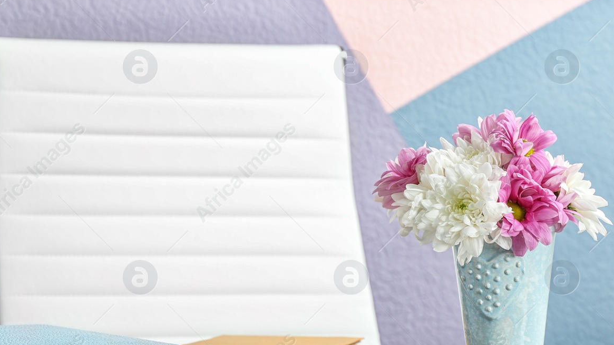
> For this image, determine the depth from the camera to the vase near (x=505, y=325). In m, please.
about 0.98 metres
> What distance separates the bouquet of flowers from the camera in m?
about 0.94 metres
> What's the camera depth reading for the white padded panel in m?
about 1.59 metres
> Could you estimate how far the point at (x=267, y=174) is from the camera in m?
about 1.62 metres
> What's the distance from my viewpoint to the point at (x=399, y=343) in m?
about 1.80 metres
